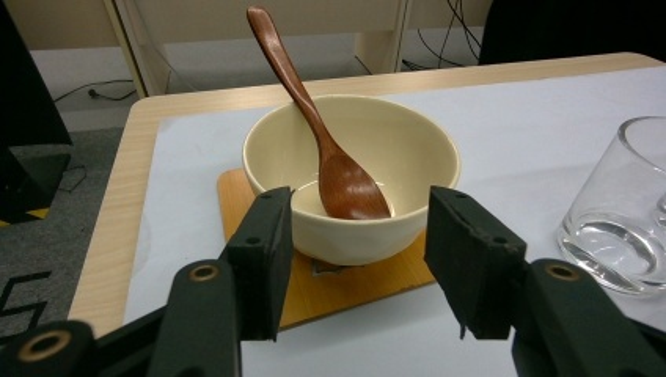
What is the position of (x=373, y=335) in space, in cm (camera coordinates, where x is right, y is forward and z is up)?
(2.2, 18.3, -7.9)

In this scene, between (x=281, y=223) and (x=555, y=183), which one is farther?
(x=555, y=183)

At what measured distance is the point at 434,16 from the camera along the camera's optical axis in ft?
5.377

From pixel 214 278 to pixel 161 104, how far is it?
1.303 ft

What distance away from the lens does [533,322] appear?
63 mm

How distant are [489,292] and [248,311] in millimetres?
52

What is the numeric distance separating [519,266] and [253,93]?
405 mm

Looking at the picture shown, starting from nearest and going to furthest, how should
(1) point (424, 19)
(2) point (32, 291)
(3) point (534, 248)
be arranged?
1. (3) point (534, 248)
2. (2) point (32, 291)
3. (1) point (424, 19)

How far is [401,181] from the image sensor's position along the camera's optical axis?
0.775 ft

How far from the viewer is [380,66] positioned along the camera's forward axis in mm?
1912

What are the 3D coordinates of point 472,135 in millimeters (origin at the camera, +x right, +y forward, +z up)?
(137, 333, 52)

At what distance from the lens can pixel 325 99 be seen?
0.234m

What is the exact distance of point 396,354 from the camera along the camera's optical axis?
176mm

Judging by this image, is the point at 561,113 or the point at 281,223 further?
the point at 561,113

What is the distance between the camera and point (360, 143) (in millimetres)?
247

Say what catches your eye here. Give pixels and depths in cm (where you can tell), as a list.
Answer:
- wooden coaster (338, 286): 20.1 cm
- bowl (357, 154)

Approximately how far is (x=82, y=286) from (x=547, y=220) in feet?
1.070

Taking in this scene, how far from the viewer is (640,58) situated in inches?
22.25
